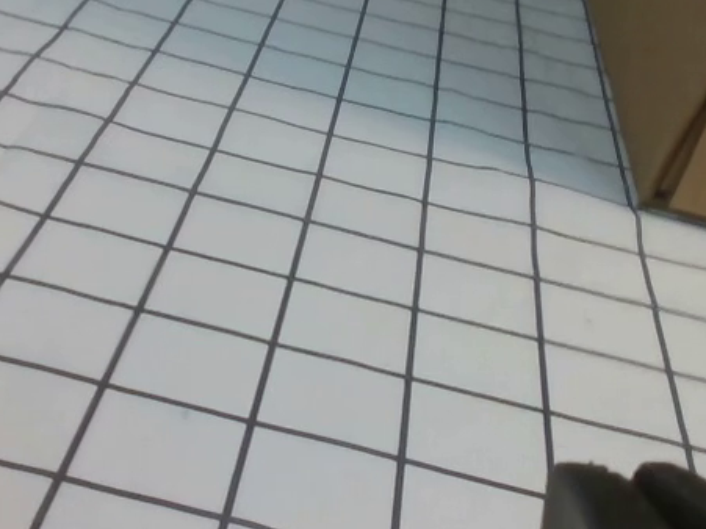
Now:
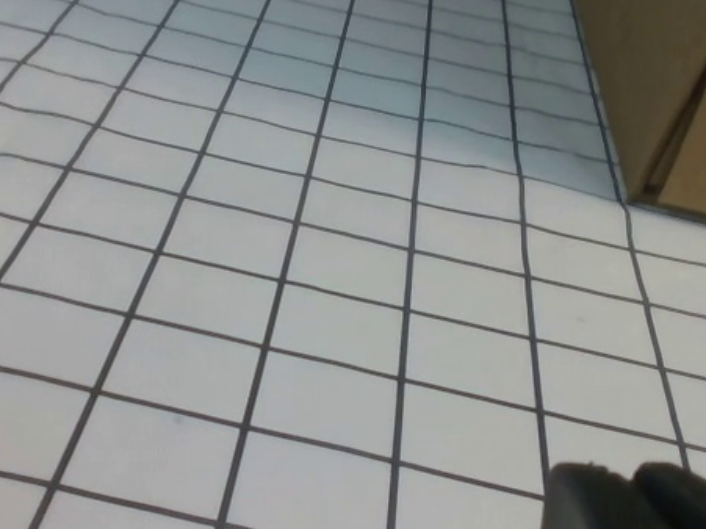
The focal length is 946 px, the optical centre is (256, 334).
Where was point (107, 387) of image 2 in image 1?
[114, 380]
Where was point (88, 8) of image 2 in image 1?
[103, 3]
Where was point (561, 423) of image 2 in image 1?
[567, 424]
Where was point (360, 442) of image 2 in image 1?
[367, 439]
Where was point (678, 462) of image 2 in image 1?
[682, 463]
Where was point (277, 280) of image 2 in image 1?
[287, 278]
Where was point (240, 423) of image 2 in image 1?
[246, 418]
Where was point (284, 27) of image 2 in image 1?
[297, 26]
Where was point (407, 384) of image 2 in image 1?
[414, 382]
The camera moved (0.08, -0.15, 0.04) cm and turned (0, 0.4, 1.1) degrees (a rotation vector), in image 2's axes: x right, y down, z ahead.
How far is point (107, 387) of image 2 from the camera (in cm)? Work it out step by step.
Same point in image 1: (114, 380)
Lens distortion: small
With the camera's turn undone = (114, 380) rotated by (0, -0.4, -1.1) degrees = (108, 383)
Disparity in y = 383 - 387 = -4 px, too small to triangulate
Estimated depth ≈ 30.7 cm
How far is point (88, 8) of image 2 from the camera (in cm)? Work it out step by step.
Same point in image 1: (103, 3)
Lens distortion: small
With the camera's turn undone = (103, 3) rotated by (0, -0.4, -1.1) degrees = (90, 6)
Disparity in x = 90 - 88 = 2 px, too small to triangulate
Estimated depth ≈ 52.3 cm
